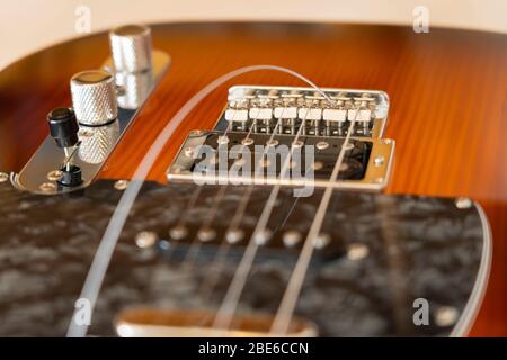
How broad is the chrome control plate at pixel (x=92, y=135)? 0.027 m
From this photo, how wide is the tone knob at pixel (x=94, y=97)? 0.021 m
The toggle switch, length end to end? 0.029 m
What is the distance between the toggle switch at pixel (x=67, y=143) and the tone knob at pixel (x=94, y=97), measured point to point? 0.032 m
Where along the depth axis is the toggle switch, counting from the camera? 0.472 m
